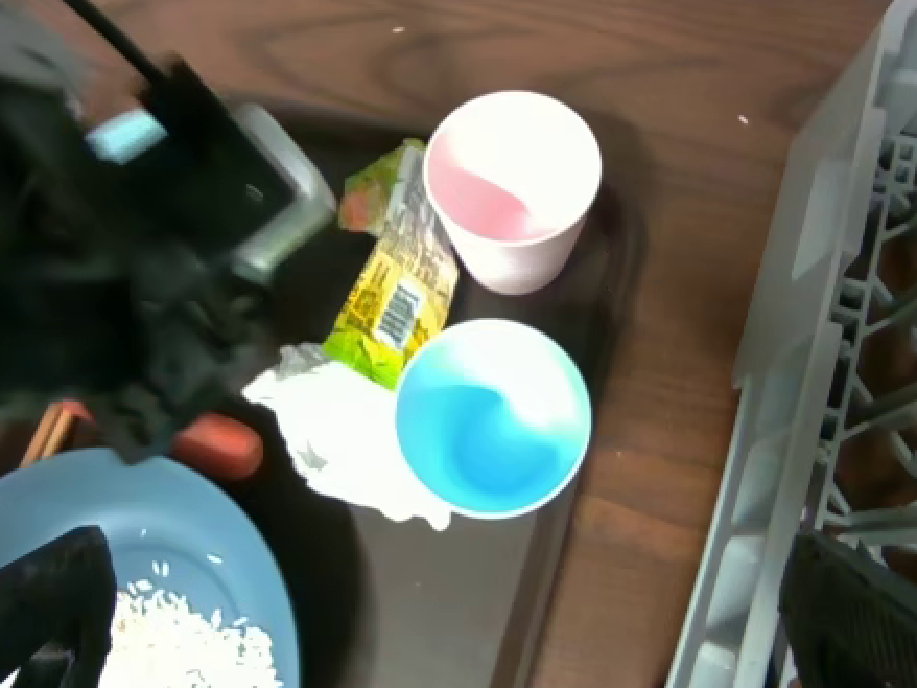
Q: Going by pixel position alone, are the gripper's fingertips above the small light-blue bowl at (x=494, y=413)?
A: No
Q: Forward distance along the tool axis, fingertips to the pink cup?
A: Approx. 25.9 centimeters
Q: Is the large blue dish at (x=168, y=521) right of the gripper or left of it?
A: Left
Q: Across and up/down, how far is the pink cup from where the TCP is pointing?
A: Right 2.5 centimeters, up 1.2 centimeters
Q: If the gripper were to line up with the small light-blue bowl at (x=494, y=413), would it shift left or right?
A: Right
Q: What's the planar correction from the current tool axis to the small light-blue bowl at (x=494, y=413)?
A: Right 1.7 centimeters, down 9.9 centimeters
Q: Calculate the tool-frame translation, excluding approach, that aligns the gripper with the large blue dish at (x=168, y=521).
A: Left 14.3 centimeters, down 14.7 centimeters
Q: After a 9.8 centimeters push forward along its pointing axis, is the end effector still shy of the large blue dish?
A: Yes
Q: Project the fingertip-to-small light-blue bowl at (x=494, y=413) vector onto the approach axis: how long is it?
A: Approx. 21.5 centimeters
